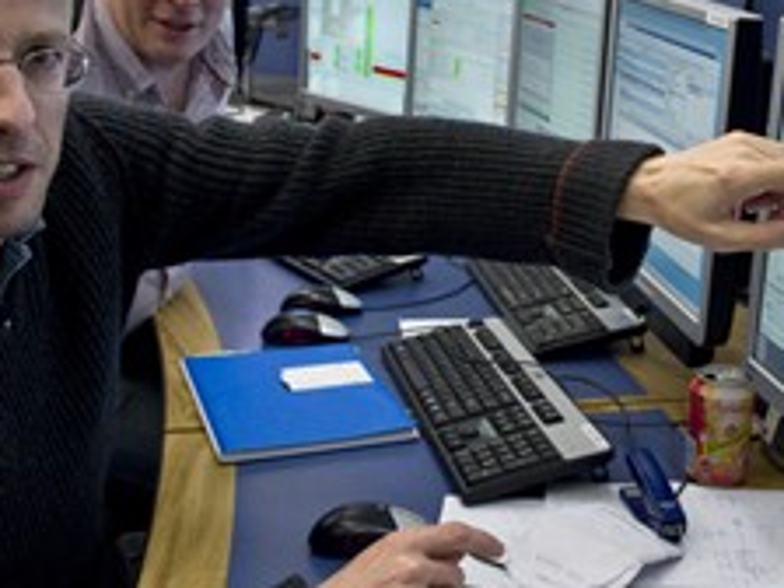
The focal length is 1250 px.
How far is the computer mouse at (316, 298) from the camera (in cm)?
173.6
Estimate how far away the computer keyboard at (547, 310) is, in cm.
167.3
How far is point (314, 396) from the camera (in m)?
1.410
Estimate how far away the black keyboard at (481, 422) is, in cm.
134.2
